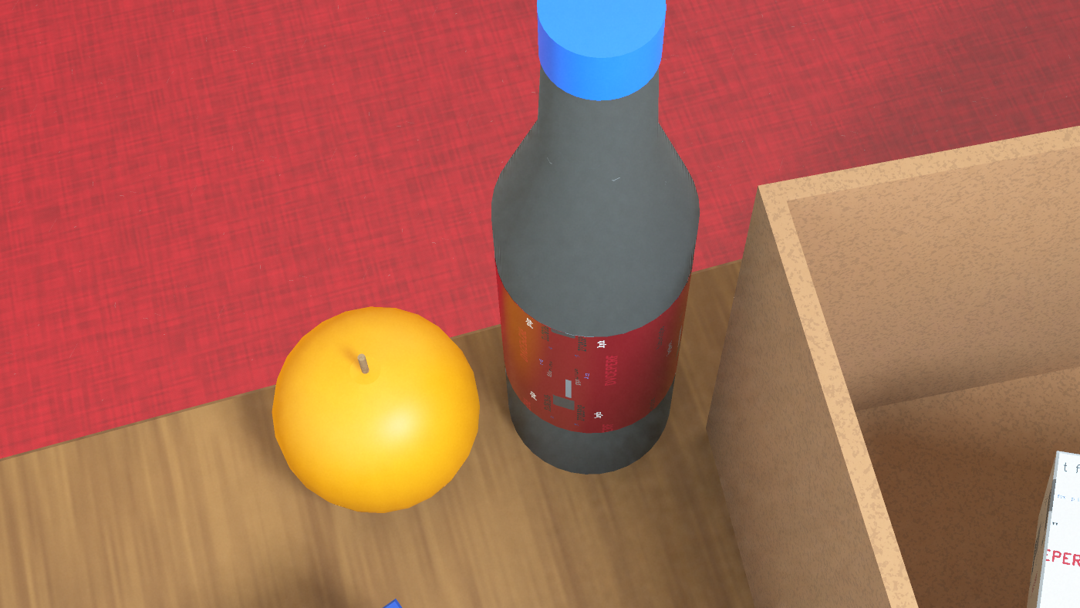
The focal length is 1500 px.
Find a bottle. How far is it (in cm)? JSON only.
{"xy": [594, 242], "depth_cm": 40.3}
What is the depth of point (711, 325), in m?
0.567
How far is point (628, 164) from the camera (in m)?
0.385
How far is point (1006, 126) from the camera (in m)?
1.622
